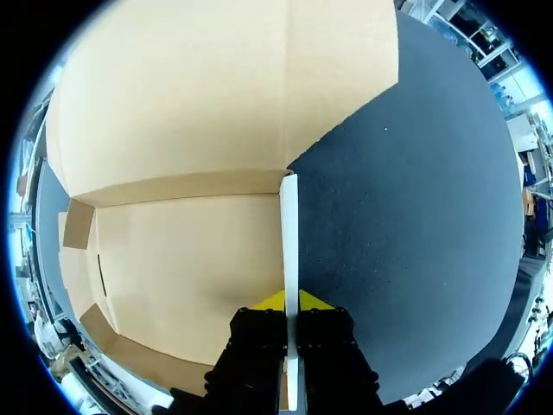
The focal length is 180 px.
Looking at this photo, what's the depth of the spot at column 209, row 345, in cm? 10.2 cm
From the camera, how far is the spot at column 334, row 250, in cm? 10.6 cm
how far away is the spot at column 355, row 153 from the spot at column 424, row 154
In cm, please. 6.5 cm
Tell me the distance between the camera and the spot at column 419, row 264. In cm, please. 10.8 cm
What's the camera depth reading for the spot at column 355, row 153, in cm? 10.6 cm
